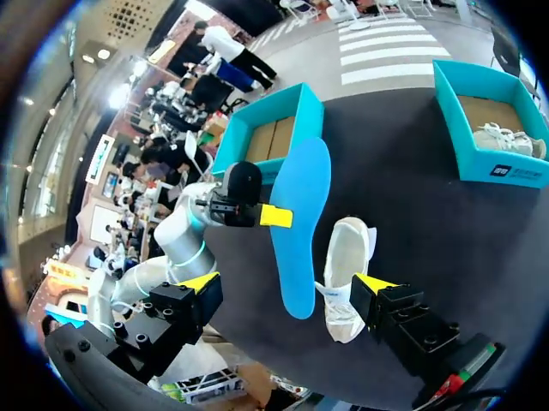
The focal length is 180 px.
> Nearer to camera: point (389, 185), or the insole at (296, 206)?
the insole at (296, 206)
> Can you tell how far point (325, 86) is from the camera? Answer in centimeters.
167.4 cm
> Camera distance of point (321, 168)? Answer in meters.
0.219 m
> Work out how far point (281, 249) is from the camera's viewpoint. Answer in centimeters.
24.2 cm
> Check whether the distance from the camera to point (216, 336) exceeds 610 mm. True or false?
true
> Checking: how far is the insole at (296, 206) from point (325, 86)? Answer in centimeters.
207.4 cm
